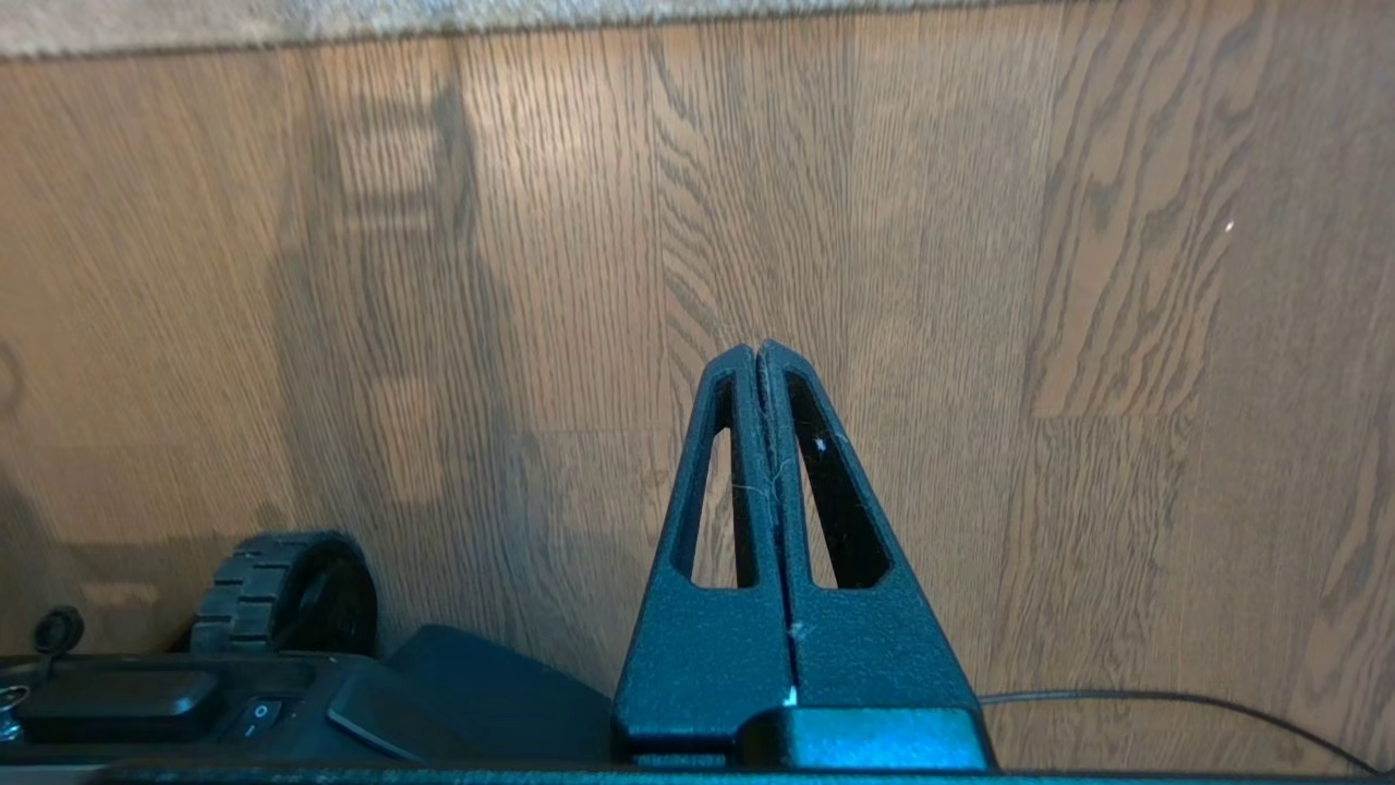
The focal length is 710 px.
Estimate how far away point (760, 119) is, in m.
0.446
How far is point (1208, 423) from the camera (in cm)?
49.9
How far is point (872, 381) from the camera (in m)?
0.497
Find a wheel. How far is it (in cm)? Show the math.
Position in the image: (292, 595)
Edges: (207, 591), (374, 593)
Size in pixels = sqrt((374 - 207)^2 + (593 - 591)^2) = 167 px
Real size ≈ 11.4 cm
Distance from the camera = focal length * real size / size in pixels = 710 * 11.4 / 167 = 48.5 cm
